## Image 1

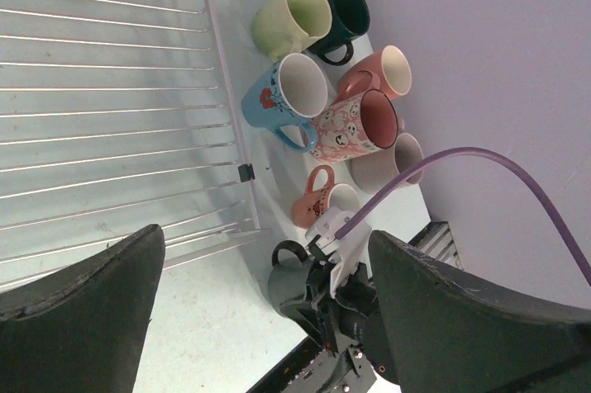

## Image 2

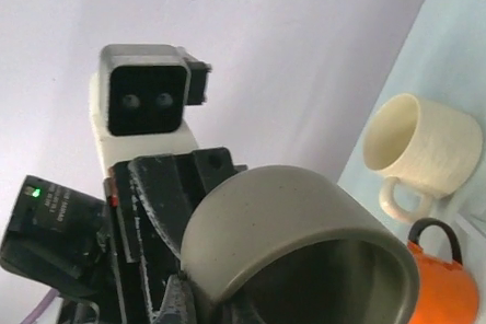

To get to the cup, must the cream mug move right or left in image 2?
left
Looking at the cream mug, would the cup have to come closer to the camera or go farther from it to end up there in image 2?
farther
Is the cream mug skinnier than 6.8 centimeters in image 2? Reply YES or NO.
NO
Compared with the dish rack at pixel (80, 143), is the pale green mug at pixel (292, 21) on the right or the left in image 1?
right
